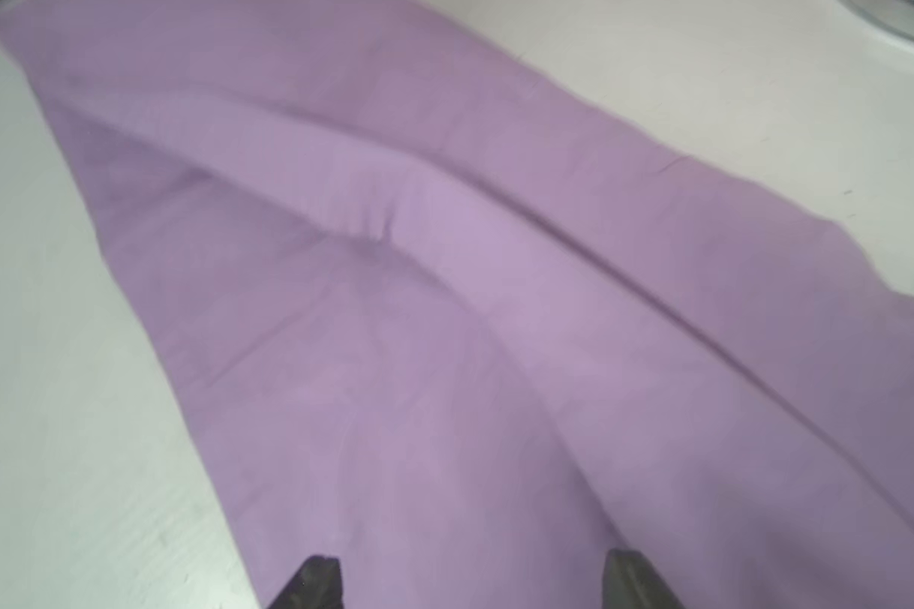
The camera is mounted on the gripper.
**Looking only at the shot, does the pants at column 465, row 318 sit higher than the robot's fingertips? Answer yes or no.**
yes

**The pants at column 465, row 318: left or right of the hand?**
right

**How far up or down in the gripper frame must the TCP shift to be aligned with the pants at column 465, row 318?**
down by 2.1 cm

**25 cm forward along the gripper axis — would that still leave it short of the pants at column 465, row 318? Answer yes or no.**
no

